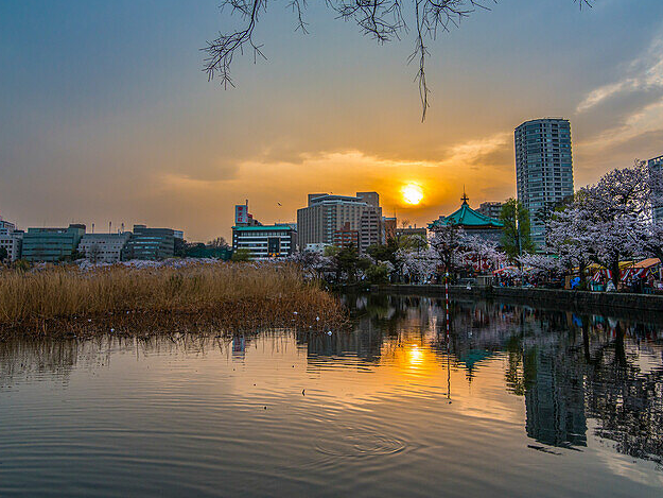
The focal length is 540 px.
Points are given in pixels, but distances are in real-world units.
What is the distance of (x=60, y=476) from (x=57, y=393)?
2.98m

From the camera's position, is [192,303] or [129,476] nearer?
[129,476]

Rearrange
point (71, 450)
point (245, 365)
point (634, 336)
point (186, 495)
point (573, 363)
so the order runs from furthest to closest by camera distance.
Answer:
point (634, 336) > point (573, 363) > point (245, 365) > point (71, 450) > point (186, 495)

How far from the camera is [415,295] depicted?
46.3 m

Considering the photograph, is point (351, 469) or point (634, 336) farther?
point (634, 336)

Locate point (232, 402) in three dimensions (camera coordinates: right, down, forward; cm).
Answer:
(-116, 182, 667)

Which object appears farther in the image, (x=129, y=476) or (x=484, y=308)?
(x=484, y=308)

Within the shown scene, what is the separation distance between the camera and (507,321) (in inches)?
864

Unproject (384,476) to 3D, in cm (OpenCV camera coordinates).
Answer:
(43, 178, 439)

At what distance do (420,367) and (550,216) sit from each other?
49.5m

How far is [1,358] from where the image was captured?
933 cm

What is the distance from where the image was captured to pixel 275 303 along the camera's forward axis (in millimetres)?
19090

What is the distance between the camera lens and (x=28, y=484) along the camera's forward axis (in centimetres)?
414

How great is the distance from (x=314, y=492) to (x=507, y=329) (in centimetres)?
1559

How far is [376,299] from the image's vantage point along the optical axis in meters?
38.3

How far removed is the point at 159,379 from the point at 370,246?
209 feet

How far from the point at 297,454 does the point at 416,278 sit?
197ft

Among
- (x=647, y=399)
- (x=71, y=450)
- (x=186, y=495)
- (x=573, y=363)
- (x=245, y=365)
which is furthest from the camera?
(x=573, y=363)

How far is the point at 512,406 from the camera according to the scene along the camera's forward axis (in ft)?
23.3

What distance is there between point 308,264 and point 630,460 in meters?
50.7

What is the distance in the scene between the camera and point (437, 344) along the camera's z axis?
1376cm

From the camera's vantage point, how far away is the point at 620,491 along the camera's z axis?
13.8 ft

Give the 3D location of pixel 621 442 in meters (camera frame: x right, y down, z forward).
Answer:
(2.98, 1.98, 5.59)
